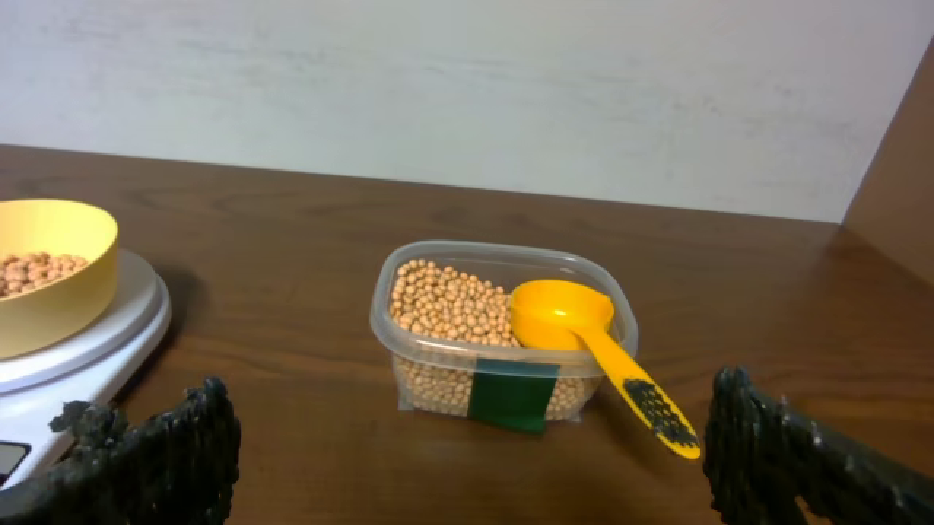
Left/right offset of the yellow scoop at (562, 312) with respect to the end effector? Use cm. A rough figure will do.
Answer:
right 6
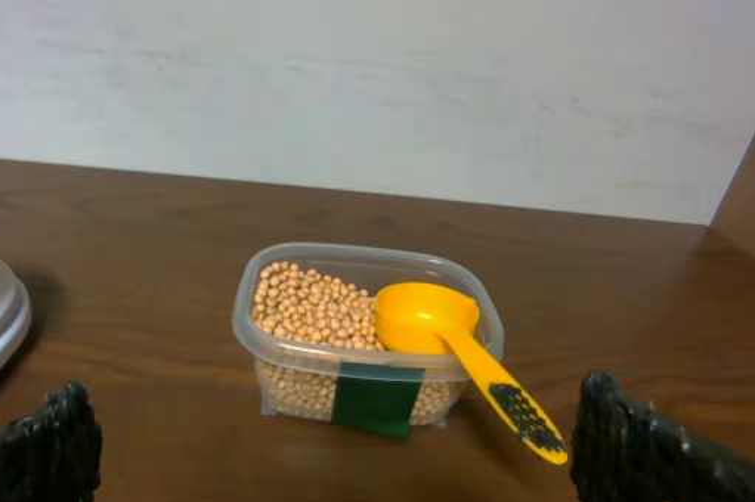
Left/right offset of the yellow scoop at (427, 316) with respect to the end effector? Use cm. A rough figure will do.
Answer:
right 6
